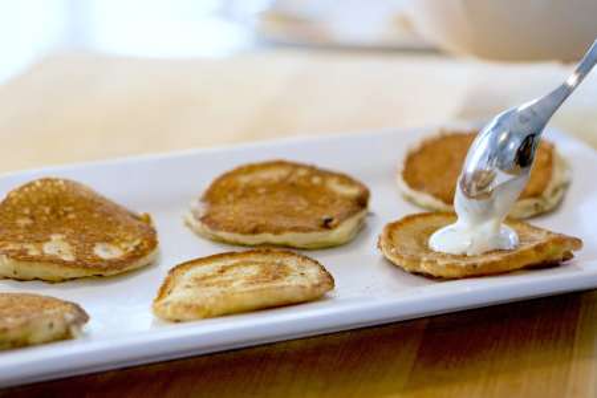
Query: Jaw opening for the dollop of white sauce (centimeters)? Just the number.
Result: 2.8
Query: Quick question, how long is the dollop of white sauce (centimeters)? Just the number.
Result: 4.3
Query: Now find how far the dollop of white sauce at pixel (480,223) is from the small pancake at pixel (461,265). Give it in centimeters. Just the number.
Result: 3.1
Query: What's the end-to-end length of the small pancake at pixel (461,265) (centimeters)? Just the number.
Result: 7.3
